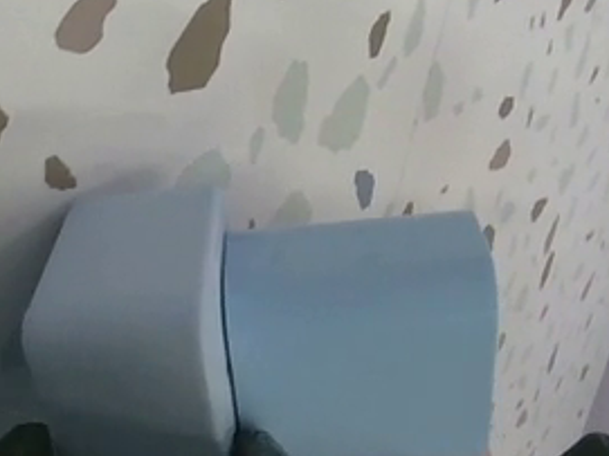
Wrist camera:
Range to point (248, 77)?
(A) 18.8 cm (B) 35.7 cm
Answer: A
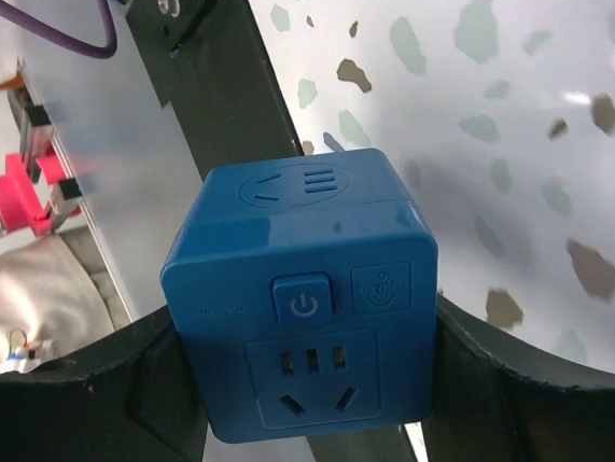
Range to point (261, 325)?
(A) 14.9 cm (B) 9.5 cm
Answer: B
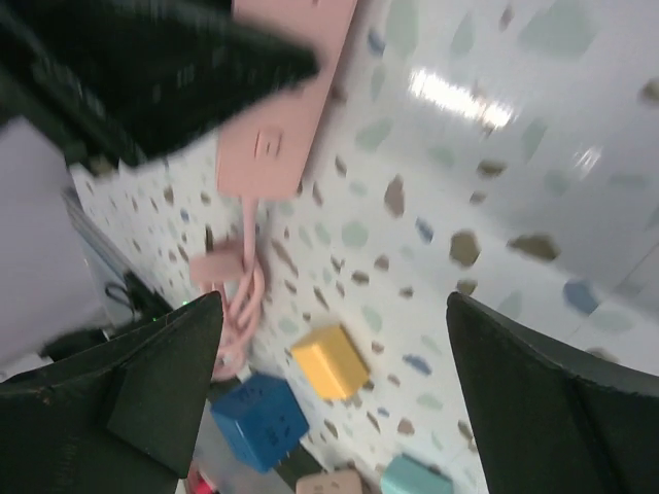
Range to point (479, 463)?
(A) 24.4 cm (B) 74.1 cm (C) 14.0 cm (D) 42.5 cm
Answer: A
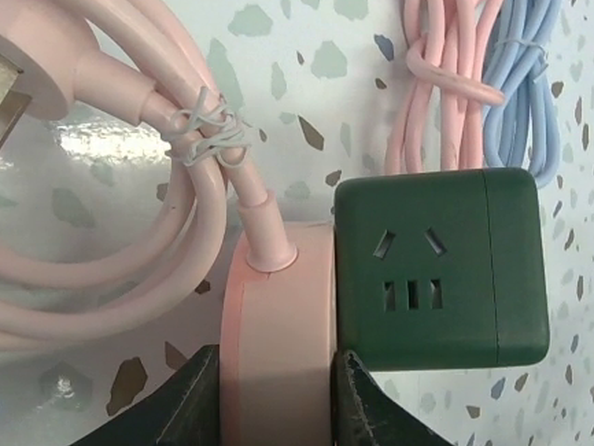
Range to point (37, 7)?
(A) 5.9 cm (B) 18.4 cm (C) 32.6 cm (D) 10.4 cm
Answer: D
